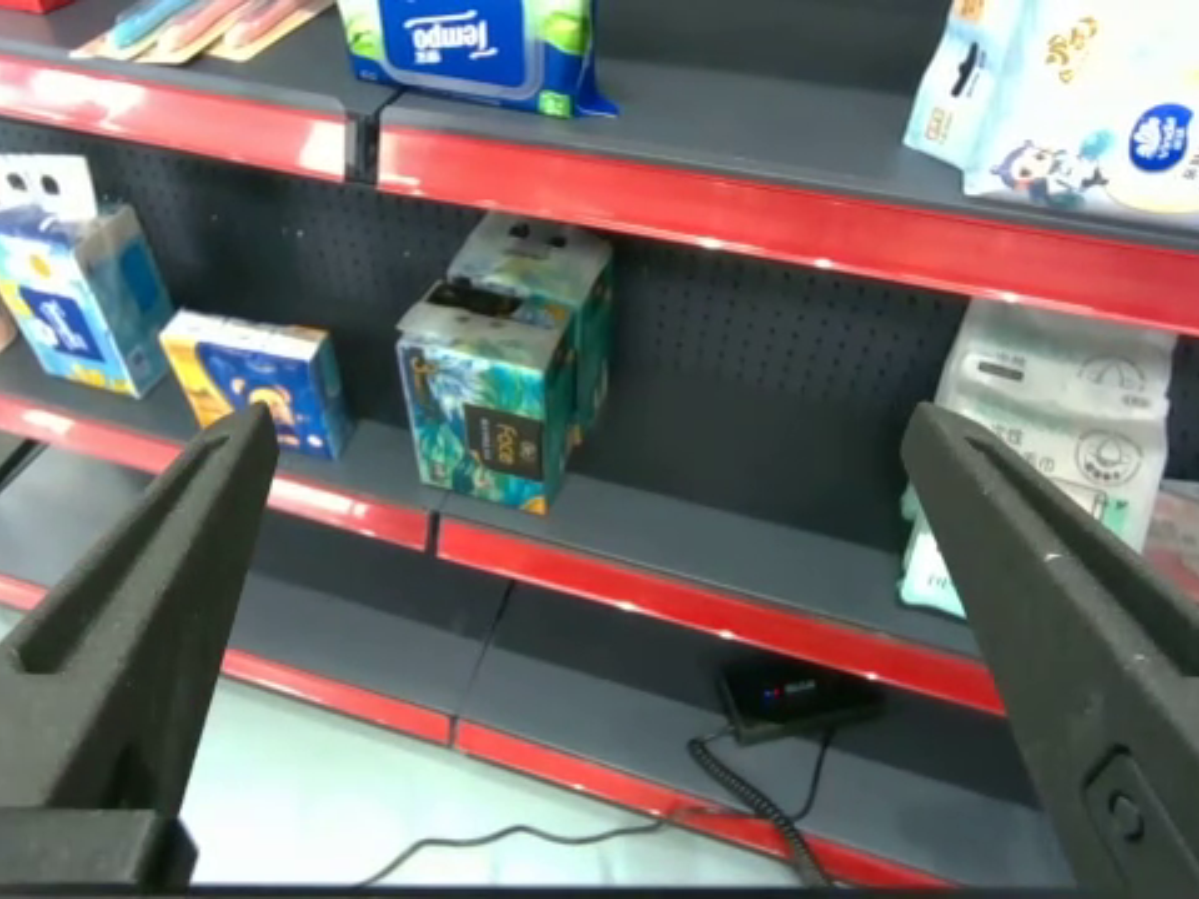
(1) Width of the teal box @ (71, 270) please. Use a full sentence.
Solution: The breadth of the teal box @ (71, 270) is about 5.8 inches.
